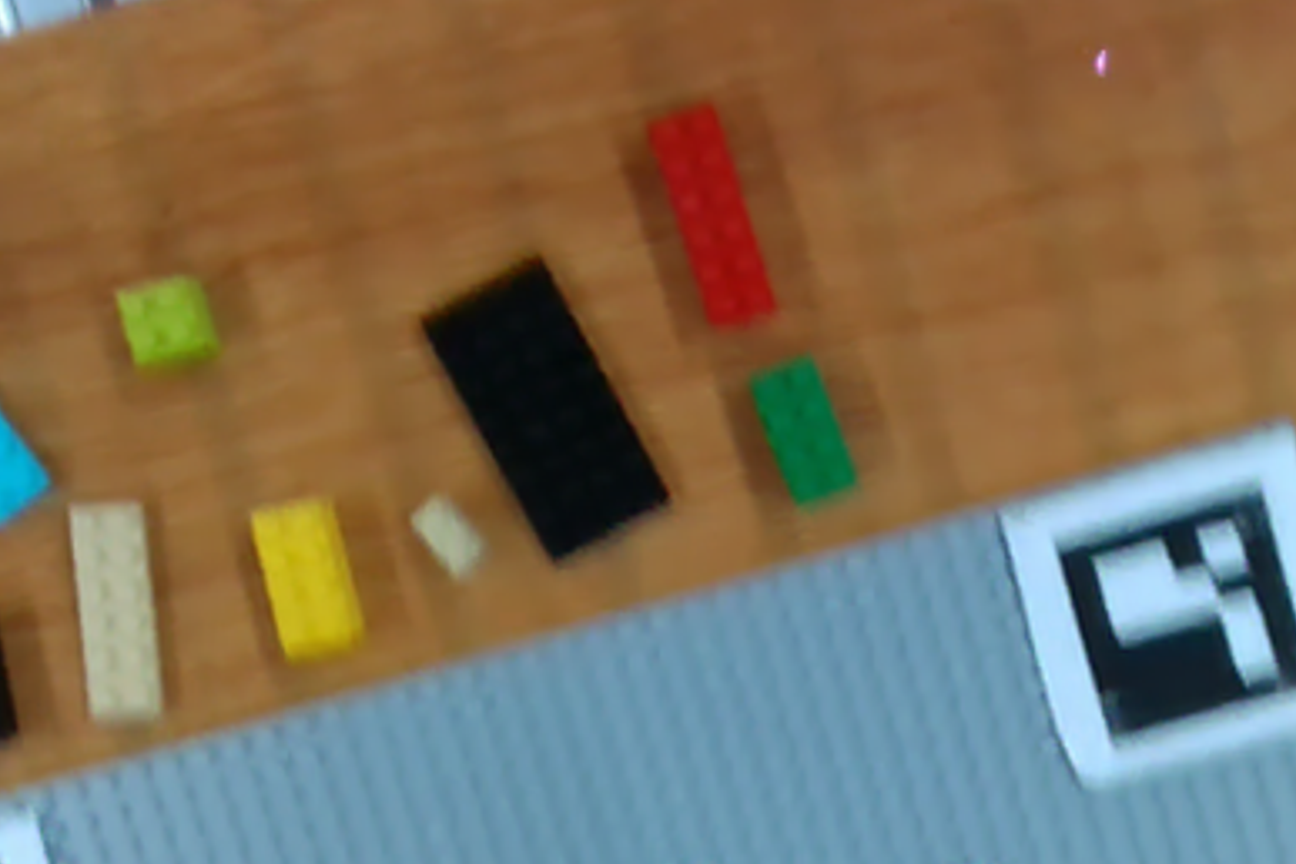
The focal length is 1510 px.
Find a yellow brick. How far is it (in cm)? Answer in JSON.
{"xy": [296, 527], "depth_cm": 34.6}
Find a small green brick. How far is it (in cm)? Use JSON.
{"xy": [169, 326], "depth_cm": 34.2}
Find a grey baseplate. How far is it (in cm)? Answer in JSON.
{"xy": [778, 741], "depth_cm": 35.8}
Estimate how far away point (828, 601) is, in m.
0.36
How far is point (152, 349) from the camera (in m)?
0.34
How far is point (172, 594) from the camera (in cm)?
35.7
